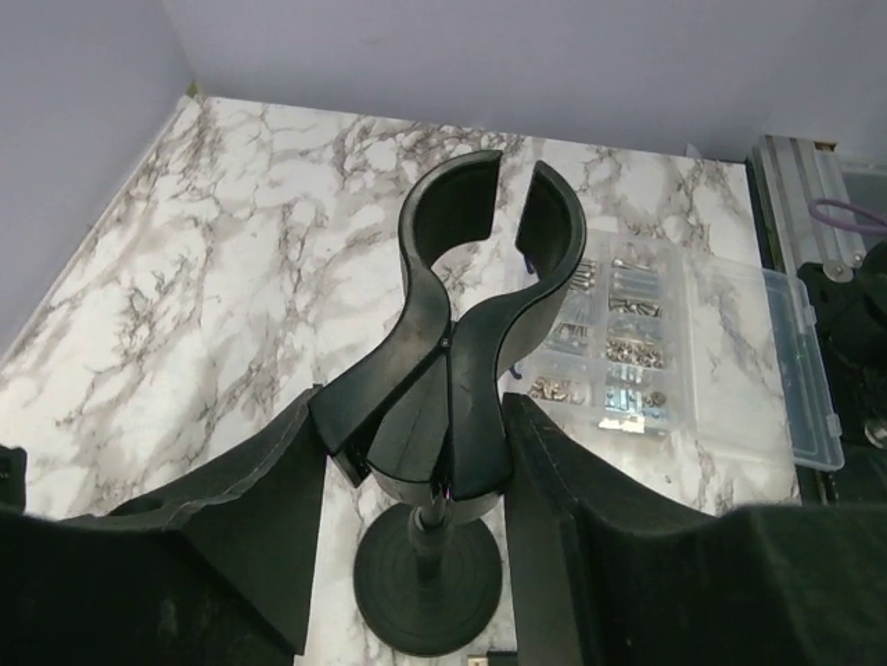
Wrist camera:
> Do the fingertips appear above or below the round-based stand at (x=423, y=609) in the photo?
above
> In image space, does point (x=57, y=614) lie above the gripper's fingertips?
no
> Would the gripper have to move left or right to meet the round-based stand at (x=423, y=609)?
left
